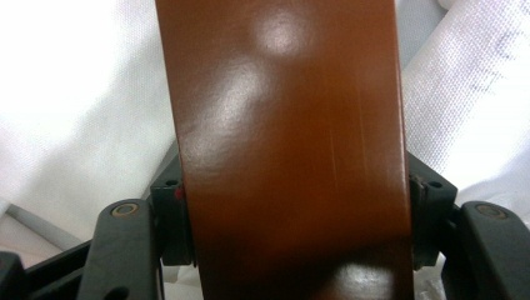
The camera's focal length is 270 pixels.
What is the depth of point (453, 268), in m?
0.067
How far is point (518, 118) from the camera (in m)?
0.085
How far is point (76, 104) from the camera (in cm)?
11.8
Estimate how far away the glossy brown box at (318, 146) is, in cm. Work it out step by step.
True size ≈ 5.5 cm
Edge pixels: (180, 159), (403, 139)
Apparent size = sqrt((403 - 180)^2 + (159 - 139)^2) = 224 px
Depth = focal length * true size / apparent size = 270 * 5.5 / 224 = 6.6 cm
